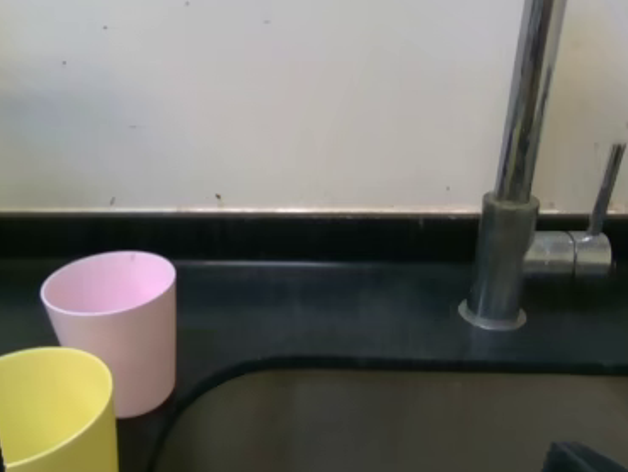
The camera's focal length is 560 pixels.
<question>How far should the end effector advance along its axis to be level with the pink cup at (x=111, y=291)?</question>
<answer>23.0 centimetres</answer>
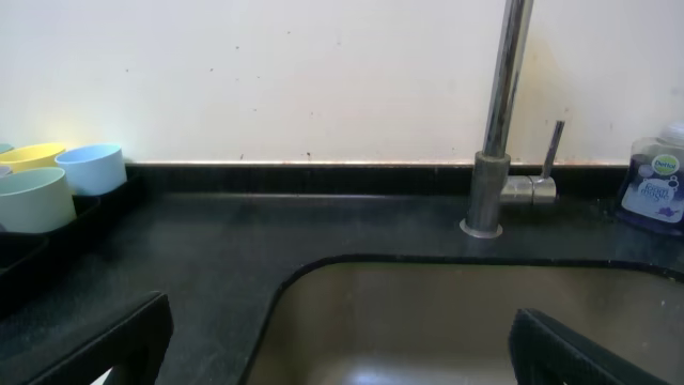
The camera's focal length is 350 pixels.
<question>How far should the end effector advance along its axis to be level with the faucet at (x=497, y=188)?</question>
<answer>27.5 centimetres</answer>
